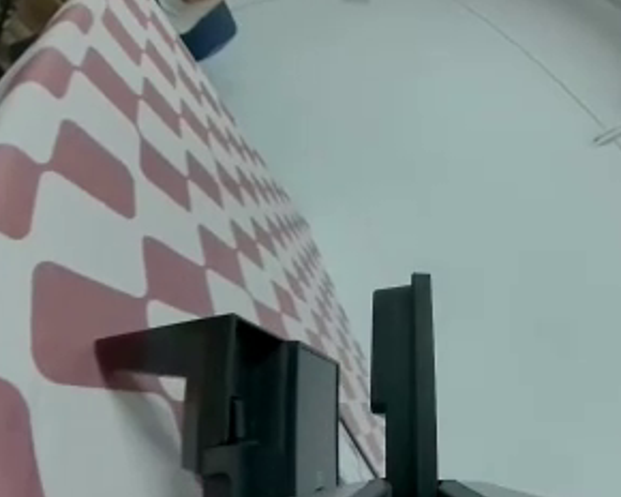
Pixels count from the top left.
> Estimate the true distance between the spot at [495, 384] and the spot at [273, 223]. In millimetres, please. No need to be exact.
785 mm
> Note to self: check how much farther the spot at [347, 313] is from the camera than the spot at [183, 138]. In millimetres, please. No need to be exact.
622 mm
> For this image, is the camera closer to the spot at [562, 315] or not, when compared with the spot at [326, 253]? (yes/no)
yes
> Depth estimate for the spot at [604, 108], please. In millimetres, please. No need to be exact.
1096 mm
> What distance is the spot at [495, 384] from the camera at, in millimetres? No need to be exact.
807 mm
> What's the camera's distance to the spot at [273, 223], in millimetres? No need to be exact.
744 mm
